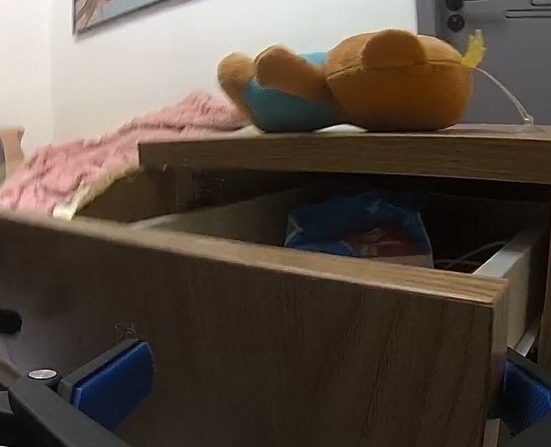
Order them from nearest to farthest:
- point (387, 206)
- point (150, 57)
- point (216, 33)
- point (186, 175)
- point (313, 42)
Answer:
point (387, 206), point (186, 175), point (313, 42), point (216, 33), point (150, 57)

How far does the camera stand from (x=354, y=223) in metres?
0.457

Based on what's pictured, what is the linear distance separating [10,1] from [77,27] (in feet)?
1.501

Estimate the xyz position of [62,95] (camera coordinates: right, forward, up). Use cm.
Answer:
(-114.2, 247.4, 68.0)

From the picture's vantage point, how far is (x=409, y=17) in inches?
54.25

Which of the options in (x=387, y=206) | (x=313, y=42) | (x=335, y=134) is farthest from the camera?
(x=313, y=42)

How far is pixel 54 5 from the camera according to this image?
7.879 ft

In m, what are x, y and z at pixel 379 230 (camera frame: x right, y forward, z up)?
(0.091, 0.440, -0.006)

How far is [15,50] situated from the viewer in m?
2.317

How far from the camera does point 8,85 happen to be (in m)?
2.314

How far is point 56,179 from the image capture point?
1349mm

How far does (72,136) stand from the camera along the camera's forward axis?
2.486 m

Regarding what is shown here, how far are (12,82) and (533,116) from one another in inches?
94.74

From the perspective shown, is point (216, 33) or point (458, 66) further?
point (216, 33)

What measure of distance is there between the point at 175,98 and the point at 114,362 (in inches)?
78.38

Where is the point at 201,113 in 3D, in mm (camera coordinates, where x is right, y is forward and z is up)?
(-194, 1284, 285)

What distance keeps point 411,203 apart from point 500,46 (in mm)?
1104

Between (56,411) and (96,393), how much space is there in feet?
0.071

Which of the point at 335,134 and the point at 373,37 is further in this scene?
the point at 335,134

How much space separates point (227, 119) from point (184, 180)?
755mm

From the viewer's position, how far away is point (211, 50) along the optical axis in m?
1.833

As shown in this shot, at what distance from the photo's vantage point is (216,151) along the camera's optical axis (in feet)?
1.367
